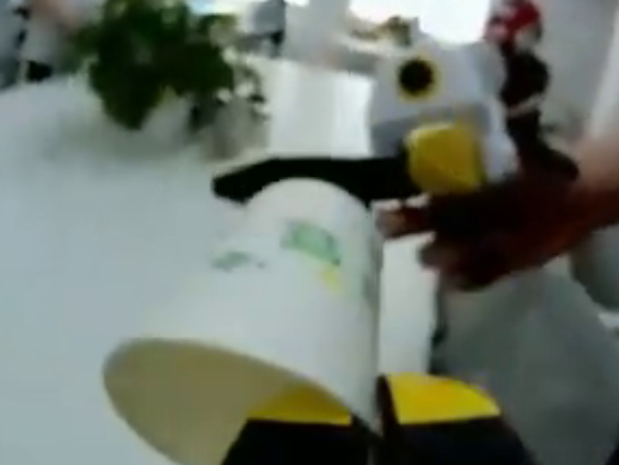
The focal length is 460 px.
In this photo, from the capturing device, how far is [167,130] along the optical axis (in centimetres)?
86.3

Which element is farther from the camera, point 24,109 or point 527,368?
point 24,109

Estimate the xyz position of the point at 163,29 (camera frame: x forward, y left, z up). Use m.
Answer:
(0.740, 0.271, 0.353)

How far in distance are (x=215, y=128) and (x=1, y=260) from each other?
0.493 metres

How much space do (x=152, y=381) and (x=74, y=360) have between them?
0.368 metres

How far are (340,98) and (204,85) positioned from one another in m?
0.749

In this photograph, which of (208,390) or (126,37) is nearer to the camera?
(208,390)

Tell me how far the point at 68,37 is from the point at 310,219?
1510 mm

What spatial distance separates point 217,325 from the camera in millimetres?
92

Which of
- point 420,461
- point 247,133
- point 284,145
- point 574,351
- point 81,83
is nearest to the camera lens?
point 420,461

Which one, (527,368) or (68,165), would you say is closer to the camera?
(527,368)

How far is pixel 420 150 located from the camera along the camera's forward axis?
15.2 centimetres

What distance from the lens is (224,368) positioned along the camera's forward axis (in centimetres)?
9.0

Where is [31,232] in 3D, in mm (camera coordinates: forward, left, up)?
(553, 384, -11)

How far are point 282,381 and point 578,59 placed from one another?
217.32 inches

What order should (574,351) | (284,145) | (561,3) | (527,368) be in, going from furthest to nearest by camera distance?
(561,3) → (284,145) → (527,368) → (574,351)

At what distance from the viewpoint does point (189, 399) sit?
98mm

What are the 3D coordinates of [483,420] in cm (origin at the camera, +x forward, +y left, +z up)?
(8.4, -3.4, -3.9)

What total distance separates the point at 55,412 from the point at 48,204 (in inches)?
15.07

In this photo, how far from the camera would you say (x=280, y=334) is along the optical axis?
0.304ft

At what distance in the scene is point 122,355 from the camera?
0.323 feet

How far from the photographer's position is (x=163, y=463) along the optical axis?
0.324m

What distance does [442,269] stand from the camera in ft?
0.873
